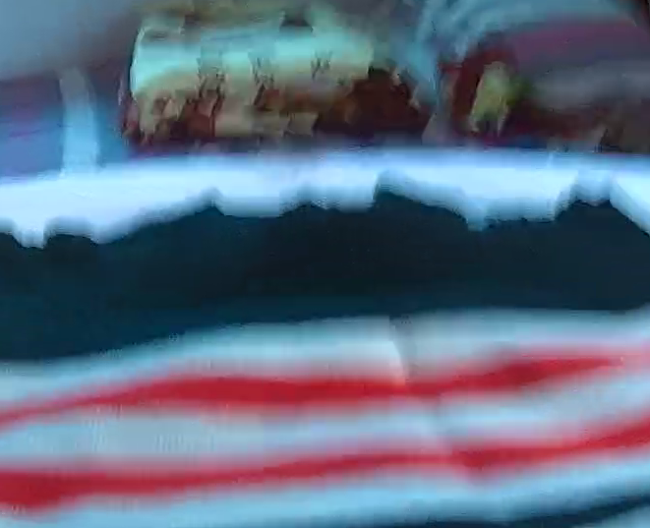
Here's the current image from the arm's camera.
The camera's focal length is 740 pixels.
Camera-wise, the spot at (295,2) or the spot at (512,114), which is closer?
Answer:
the spot at (512,114)
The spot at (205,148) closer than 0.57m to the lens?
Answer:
no
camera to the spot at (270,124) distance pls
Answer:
1.14m
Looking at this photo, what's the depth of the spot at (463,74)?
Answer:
1.29m
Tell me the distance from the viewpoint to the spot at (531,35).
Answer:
1.27m
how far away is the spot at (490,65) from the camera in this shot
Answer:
1.28m
